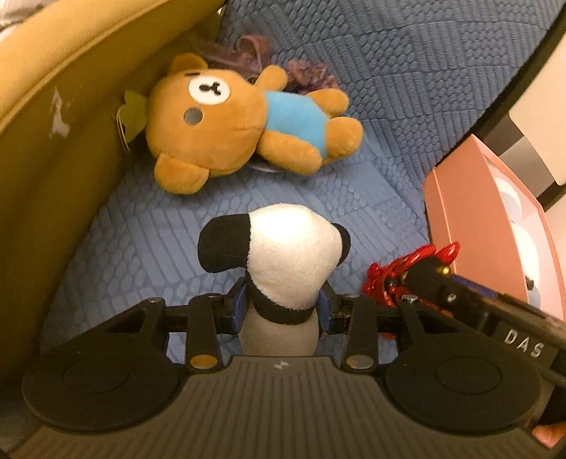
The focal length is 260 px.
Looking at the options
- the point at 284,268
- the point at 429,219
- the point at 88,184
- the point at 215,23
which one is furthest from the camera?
the point at 429,219

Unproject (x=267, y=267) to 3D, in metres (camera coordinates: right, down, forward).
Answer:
(-0.006, 0.019, 0.123)

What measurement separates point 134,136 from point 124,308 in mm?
153

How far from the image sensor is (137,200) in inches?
8.60

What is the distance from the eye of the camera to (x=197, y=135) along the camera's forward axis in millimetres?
198

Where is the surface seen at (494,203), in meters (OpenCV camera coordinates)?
(0.261, -0.028, 0.245)

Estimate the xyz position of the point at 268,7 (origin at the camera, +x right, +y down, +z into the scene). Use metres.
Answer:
(-0.016, -0.273, 0.245)

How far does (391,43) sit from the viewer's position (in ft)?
0.820

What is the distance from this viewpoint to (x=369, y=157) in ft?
1.222

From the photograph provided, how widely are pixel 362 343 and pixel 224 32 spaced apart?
1.182 feet

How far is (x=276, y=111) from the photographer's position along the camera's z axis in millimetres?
248

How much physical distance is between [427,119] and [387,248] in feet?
0.645

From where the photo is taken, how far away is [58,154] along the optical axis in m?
0.124

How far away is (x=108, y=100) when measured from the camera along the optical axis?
158mm

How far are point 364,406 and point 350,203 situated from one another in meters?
0.287

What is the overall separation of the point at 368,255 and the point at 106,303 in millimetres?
268

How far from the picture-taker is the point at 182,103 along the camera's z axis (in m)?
0.193

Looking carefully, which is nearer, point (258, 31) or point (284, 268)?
point (284, 268)

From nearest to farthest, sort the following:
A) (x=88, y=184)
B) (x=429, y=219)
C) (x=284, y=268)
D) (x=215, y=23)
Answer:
(x=284, y=268)
(x=88, y=184)
(x=215, y=23)
(x=429, y=219)

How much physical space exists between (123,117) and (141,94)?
0.104 feet

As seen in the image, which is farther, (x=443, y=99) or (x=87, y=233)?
(x=443, y=99)

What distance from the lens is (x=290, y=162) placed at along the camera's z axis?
0.816 ft

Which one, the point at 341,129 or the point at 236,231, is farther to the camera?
the point at 341,129
